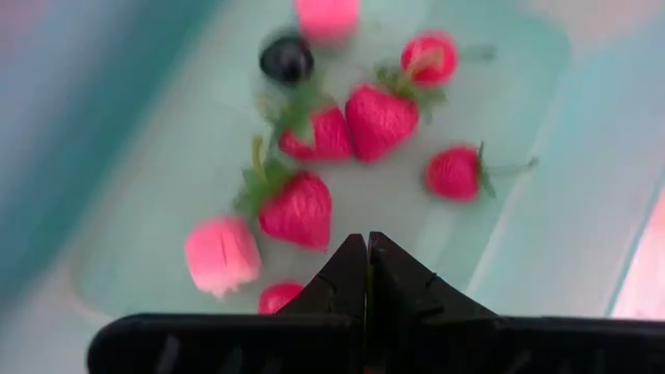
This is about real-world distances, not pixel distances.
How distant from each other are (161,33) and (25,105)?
0.243ft

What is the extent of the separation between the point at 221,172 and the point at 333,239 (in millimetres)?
63

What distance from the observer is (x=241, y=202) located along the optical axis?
16.1cm

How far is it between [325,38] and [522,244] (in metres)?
0.14

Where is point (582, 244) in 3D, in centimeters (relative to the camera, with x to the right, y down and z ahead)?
(12.5, 2.7, 16.9)

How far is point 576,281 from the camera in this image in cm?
16.6

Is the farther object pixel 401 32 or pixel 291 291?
pixel 401 32

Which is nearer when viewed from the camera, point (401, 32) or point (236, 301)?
point (236, 301)

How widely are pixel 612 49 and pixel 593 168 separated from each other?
72mm

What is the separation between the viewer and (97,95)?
163 millimetres

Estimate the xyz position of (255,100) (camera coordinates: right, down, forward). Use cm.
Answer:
(-4.1, -4.6, 17.0)

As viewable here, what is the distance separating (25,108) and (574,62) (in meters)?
0.29

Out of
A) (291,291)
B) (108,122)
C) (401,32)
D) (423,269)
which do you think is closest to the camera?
(423,269)

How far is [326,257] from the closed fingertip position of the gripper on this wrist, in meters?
0.05

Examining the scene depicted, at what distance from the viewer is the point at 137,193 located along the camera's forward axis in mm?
159

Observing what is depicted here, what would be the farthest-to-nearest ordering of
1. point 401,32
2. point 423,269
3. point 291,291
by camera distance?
point 401,32 > point 291,291 > point 423,269

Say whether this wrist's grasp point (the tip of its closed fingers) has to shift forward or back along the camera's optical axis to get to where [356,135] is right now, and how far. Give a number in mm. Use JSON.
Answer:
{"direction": "forward", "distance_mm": 41}

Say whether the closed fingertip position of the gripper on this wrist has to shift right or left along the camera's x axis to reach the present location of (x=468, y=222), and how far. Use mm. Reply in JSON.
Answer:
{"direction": "right", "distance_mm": 56}

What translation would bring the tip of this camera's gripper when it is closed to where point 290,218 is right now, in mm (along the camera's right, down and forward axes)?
(-29, -8, 29)

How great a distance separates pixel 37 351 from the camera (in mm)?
148

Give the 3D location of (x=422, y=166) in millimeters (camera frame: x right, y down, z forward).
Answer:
(44, -12, 170)

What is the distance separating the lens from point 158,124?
16.5 cm

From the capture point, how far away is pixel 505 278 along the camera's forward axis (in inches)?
6.44

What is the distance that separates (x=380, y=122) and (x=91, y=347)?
128 millimetres

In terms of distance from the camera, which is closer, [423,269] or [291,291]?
[423,269]

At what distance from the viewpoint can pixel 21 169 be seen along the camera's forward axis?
0.511 ft

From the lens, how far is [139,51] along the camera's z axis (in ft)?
0.55
